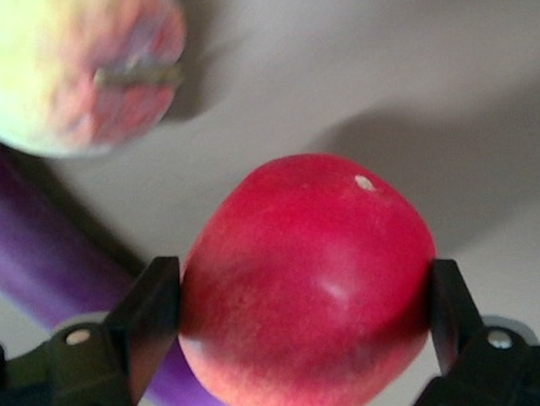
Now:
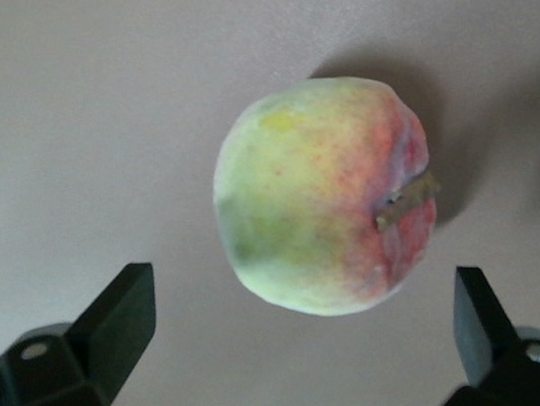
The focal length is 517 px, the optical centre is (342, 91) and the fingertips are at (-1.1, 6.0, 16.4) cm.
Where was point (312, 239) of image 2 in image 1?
[29, 72]
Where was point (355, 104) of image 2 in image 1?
out of view
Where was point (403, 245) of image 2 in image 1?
[121, 112]
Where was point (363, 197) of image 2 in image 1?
[90, 53]
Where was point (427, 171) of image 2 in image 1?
[176, 65]
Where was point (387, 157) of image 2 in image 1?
[128, 30]
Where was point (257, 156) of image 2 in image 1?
out of view
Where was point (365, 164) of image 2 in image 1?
[101, 26]
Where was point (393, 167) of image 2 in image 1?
[131, 41]
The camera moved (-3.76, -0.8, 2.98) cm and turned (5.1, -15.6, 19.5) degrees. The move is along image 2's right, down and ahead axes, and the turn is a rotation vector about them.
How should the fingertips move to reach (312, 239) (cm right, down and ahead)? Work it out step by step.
Match in image 1: (29, 72)
Lens distortion: small
Without the rotation = (29, 72) rotated by (-5.1, 15.6, -19.5) degrees = (211, 190)
Disparity in x = 211 - 312 = -101 px
Pixels from centre = 211 - 342 = -131 px
Depth = (focal length × move right - pixels from centre × move ahead) / disparity = (517 × (-3.76) - (-131) × 2.98) / (-101) = (-1943.92 - (-390.38)) / (-101) = -1553.54 / (-101) = 15.4 cm
Right of the camera = (x - centre x) × depth / focal length = (312 - 342) × 15.4 / 517 = -0.9 cm
Down from the camera = (y - centre y) × depth / focal length = (239 - 91) × 15.4 / 517 = 4.4 cm
From the fingertips = (right, down, depth) - fingertips = (-0.9, 4.4, 15.4) - (-1.1, 6.0, 16.4) = (0.2, -1.6, -1.0) cm
Between the fingers? maybe
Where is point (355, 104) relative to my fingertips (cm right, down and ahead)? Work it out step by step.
Match in image 1: out of view, so can't triangulate
Depth ≈ 15.8 cm
Right of the camera = (x - centre x) × depth / focal length = (355 - 342) × 15.8 / 517 = 0.4 cm
Down from the camera = (y - centre y) × depth / focal length = (104 - 91) × 15.8 / 517 = 0.4 cm
From the fingertips = (right, down, depth) - fingertips = (0.4, 0.4, 15.8) - (-1.1, 6.0, 16.4) = (1.5, -5.6, -0.6) cm
Between the fingers? no
